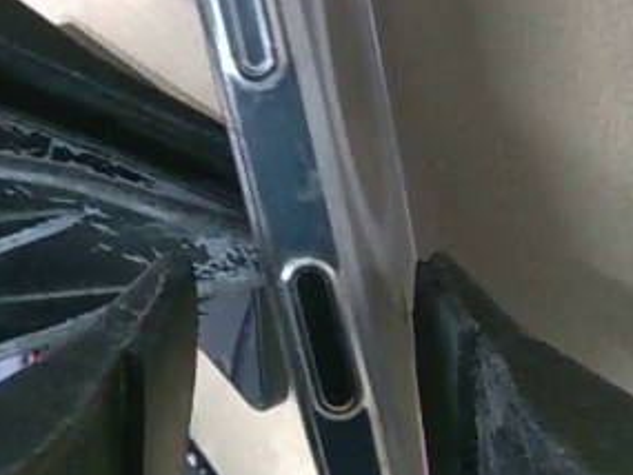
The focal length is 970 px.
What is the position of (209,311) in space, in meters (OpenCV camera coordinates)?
(-0.029, 0.020, 0.266)

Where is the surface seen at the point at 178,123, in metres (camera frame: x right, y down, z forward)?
(-0.023, -0.020, 0.164)

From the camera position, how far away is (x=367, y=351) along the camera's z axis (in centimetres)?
12.3

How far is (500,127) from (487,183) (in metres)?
0.01

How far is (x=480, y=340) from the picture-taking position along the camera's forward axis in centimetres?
10.6

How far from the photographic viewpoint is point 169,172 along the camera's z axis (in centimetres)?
16.2

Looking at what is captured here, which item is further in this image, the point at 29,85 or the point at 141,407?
the point at 29,85

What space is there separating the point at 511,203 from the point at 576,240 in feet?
0.05

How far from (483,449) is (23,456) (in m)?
0.04

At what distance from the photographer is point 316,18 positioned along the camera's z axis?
0.355 feet

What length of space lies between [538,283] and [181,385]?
2.49 inches

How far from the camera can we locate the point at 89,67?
0.527ft

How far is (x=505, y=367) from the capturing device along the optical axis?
0.10 metres

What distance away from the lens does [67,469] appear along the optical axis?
0.07m

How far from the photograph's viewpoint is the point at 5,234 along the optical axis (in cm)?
15.7

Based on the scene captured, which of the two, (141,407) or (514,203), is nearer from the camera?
(141,407)

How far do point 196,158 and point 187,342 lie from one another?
1.69 inches

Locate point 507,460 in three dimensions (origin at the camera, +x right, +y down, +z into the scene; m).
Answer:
(0.016, 0.018, 0.081)

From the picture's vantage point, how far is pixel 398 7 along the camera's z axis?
0.16 metres
